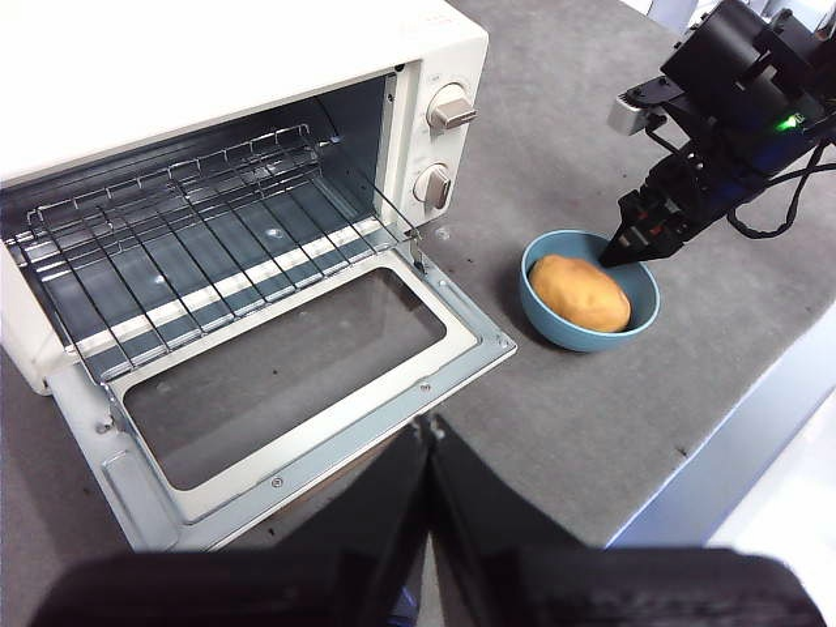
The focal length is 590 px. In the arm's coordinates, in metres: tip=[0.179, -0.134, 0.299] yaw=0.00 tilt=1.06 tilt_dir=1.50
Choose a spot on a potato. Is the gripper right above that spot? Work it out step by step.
Potato: pixel (572, 288)
Where the gripper would land: below the image
Offset right in the image ≈ 0.150 m
Offset up in the image ≈ 0.279 m
Image right, in the arm's axes = (cos(yaw), sin(yaw)) = (cos(0.00), sin(0.00)) = (1.000, 0.000)
Image up, in the arm's axes = (-sin(yaw), cos(yaw)) = (0.000, 1.000)
Move = offset right · image right + offset up · image up = 0.150 · (1.000, 0.000) + 0.279 · (0.000, 1.000) = (0.150, 0.279) m
Target = tip + move = (0.179, -0.134) + (0.150, 0.279) = (0.329, 0.145) m
Length of the move = √(0.150² + 0.279²) = 0.317 m
Lined up (within 0.02 m)? 0.317 ≥ 0.02, so no
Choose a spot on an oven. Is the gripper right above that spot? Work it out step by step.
Oven: pixel (230, 312)
Where the gripper would land: below the image
Offset right in the image ≈ -0.122 m
Offset up in the image ≈ 0.239 m
Image right, in the arm's axes = (cos(yaw), sin(yaw)) = (cos(0.00), sin(0.00)) = (1.000, 0.000)
Image up, in the arm's axes = (-sin(yaw), cos(yaw)) = (0.000, 1.000)
Move = offset right · image right + offset up · image up = -0.122 · (1.000, 0.000) + 0.239 · (0.000, 1.000) = (-0.122, 0.239) m
Target = tip + move = (0.179, -0.134) + (-0.122, 0.239) = (0.057, 0.105) m
Length of the move = √((-0.122)² + 0.239²) = 0.268 m
Lined up (within 0.02 m)? 0.268 ≥ 0.02, so no
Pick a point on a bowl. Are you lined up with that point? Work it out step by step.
Bowl: pixel (634, 277)
Where the gripper would land: below the image
Offset right in the image ≈ 0.211 m
Offset up in the image ≈ 0.303 m
Image right, in the arm's axes = (cos(yaw), sin(yaw)) = (cos(0.00), sin(0.00)) = (1.000, 0.000)
Image up, in the arm's axes = (-sin(yaw), cos(yaw)) = (0.000, 1.000)
Move = offset right · image right + offset up · image up = 0.211 · (1.000, 0.000) + 0.303 · (0.000, 1.000) = (0.211, 0.303) m
Target = tip + move = (0.179, -0.134) + (0.211, 0.303) = (0.390, 0.169) m
Length of the move = √(0.211² + 0.303²) = 0.369 m
Lined up (within 0.02 m)? 0.369 ≥ 0.02, so no
